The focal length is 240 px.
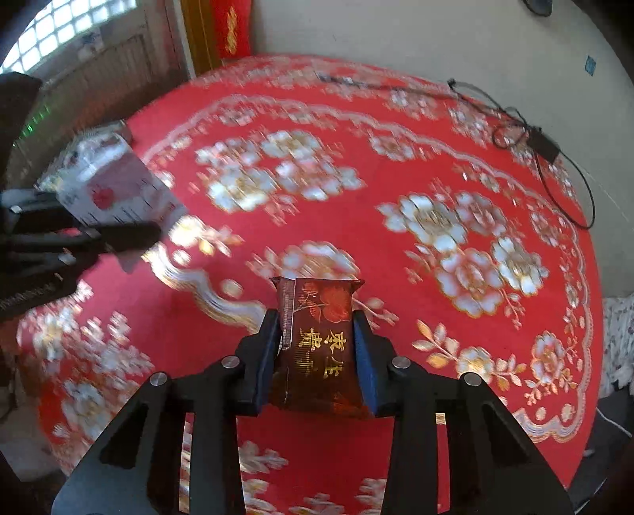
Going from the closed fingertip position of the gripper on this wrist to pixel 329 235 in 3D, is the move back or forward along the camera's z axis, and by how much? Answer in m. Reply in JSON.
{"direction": "forward", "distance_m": 0.045}

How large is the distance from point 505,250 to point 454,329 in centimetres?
9.7

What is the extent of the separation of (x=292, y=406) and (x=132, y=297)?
147 millimetres

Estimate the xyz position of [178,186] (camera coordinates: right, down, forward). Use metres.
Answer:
(-0.134, -0.072, 0.207)

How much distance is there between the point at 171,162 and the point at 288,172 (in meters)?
0.145

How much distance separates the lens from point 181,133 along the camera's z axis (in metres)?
0.265

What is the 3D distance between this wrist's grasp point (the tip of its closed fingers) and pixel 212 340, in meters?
0.066

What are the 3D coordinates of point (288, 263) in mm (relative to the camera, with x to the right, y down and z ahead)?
(-17, 3, 163)

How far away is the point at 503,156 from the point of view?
24.1 cm

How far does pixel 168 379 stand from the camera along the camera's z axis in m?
0.065

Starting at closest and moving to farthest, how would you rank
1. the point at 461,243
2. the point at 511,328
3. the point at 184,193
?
1. the point at 511,328
2. the point at 461,243
3. the point at 184,193

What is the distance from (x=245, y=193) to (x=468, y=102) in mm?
466

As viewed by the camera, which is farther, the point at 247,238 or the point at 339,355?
the point at 247,238

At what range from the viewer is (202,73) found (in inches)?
22.03

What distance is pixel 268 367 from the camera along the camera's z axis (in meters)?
0.085

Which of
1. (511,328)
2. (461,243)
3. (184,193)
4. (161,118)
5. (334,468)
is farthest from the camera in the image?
(161,118)

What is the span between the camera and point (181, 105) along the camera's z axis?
32.7cm

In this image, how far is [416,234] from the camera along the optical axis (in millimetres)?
174

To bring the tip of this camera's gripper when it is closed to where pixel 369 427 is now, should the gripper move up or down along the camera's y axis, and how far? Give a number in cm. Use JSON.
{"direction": "down", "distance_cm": 5.7}

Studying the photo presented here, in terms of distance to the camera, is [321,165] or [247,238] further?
[321,165]

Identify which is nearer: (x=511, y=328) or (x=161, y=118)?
(x=511, y=328)

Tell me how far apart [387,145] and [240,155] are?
15.4cm

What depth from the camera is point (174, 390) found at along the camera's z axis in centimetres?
6.5

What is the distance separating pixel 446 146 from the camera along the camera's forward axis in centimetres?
24.0

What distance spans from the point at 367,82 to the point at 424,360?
1.432 feet

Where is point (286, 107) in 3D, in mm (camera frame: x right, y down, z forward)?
(-37, -203, 281)

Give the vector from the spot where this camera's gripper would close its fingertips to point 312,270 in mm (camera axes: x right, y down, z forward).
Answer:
(-3, -29, 30)
